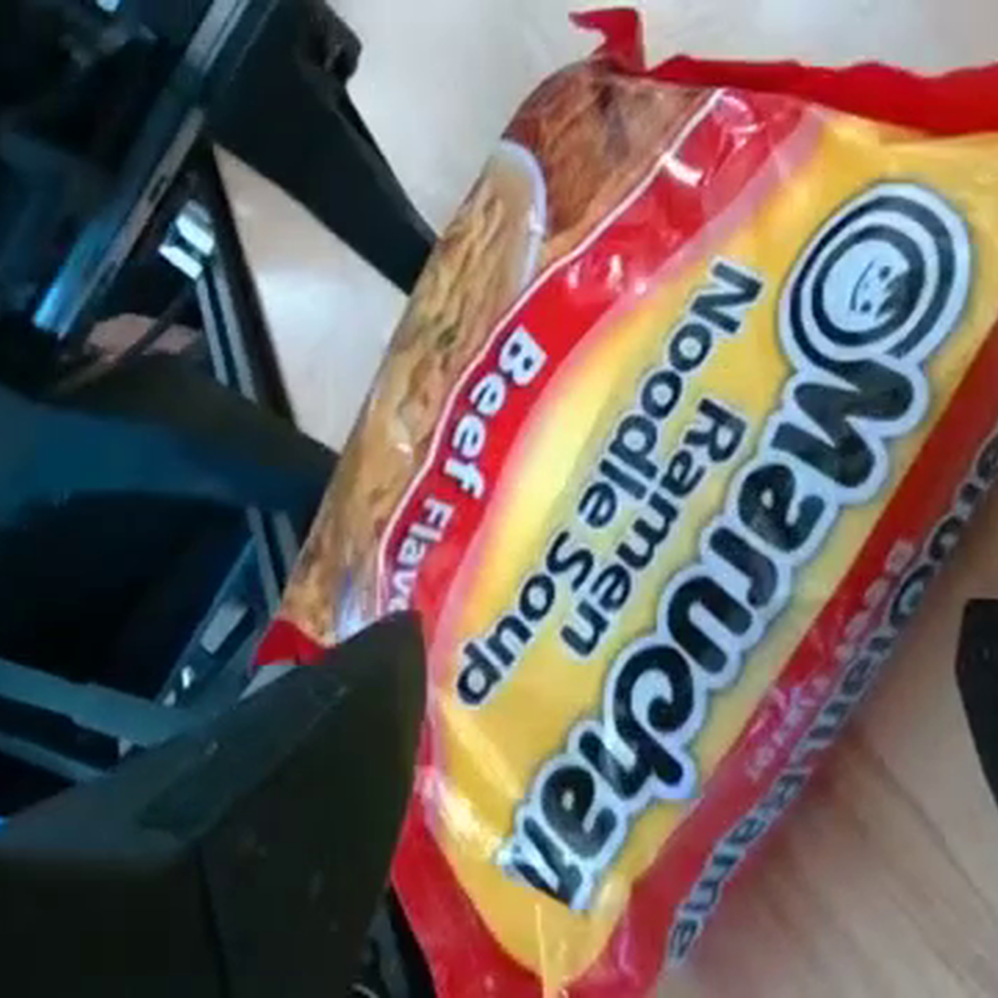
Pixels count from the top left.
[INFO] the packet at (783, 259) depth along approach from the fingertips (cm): 1.4
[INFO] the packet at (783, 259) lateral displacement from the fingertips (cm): 1.0 right
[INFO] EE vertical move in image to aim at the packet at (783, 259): up
